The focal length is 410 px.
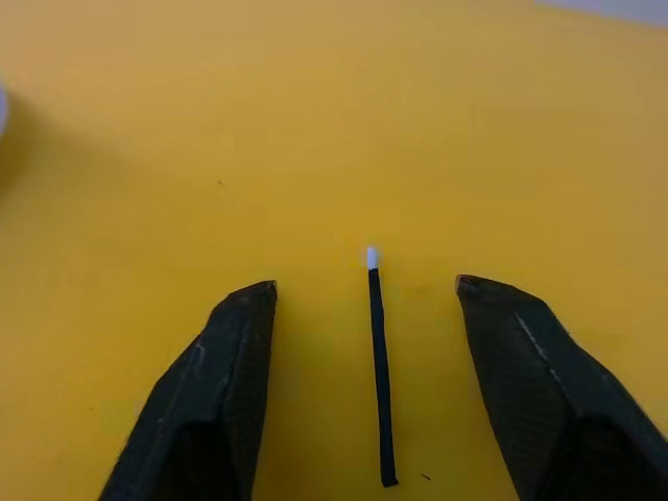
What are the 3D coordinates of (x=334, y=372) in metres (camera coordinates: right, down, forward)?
(0.000, 0.029, 0.094)

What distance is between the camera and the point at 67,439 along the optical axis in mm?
83

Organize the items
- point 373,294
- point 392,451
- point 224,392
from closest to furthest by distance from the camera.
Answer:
point 224,392, point 392,451, point 373,294

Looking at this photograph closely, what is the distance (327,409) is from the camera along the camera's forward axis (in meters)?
0.09

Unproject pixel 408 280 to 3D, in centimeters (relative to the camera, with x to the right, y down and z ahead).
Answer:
(2.0, 0.9, 11.1)

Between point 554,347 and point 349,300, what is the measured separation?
0.05 m

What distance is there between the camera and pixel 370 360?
96 mm

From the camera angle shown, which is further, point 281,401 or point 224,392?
point 281,401

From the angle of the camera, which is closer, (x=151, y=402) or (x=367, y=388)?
(x=151, y=402)

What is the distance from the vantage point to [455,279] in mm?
111

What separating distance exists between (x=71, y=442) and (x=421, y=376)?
75 millimetres

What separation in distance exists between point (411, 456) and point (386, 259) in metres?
0.05

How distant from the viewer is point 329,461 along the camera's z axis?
0.266 feet

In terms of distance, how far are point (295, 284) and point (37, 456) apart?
0.214ft

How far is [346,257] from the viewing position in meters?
0.12

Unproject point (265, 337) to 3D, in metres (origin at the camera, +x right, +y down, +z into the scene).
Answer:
(-0.016, 0.021, 0.093)

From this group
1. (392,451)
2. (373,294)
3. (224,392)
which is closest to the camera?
(224,392)

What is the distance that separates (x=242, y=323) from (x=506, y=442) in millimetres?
56

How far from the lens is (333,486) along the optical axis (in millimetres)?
78

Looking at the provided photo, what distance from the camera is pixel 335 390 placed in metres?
0.09

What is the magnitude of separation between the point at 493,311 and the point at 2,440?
0.11m

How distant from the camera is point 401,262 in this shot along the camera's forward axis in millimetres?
115

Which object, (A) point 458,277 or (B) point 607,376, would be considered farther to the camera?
(A) point 458,277
